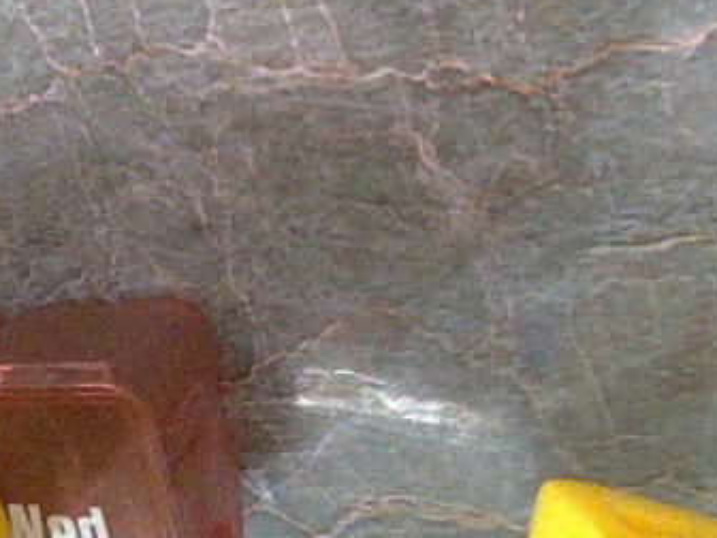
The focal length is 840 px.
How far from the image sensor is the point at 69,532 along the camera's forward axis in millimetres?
88

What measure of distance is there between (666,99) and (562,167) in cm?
1.2

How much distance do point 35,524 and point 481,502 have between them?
0.171 ft

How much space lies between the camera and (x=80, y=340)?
0.296ft

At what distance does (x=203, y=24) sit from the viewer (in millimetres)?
87

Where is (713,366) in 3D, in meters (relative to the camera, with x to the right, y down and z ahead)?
(0.037, 0.010, 0.094)

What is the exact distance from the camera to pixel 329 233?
94 mm

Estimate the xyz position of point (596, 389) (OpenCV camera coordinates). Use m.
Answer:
(0.026, 0.013, 0.097)

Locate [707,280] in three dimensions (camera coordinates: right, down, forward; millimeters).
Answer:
(35, 1, 90)

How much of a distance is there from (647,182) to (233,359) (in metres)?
0.05

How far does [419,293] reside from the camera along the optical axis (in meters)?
0.10

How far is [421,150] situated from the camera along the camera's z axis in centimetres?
8.9

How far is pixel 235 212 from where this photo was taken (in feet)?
0.31

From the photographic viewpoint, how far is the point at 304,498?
0.11 meters

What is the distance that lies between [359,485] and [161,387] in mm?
33

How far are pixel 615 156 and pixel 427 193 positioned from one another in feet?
0.06

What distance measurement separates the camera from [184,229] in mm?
97
